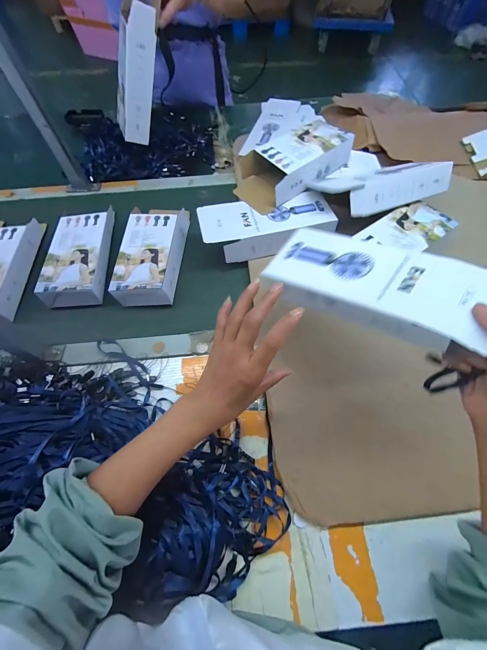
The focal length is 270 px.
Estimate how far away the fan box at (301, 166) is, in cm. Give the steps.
Endpoints: (234, 192), (353, 135)
Physical size ≈ 26.9 cm
Apparent size = sqrt((353 - 234)^2 + (192 - 135)^2) = 132 px
Depth = focal length * physical size / apparent size = 270 * 26.9 / 132 = 55.0 cm
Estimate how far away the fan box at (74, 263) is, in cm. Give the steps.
Endpoints: (80, 214), (66, 307)
Physical size ≈ 18.7 cm
Apparent size = sqrt((80 - 66)^2 + (307 - 214)^2) = 94 px
Depth = focal length * physical size / apparent size = 270 * 18.7 / 94 = 53.7 cm
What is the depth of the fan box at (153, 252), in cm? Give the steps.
Endpoints: (158, 209), (137, 306)
Physical size ≈ 19.5 cm
Apparent size = sqrt((158 - 137)^2 + (306 - 209)^2) = 99 px
Depth = focal length * physical size / apparent size = 270 * 19.5 / 99 = 53.2 cm
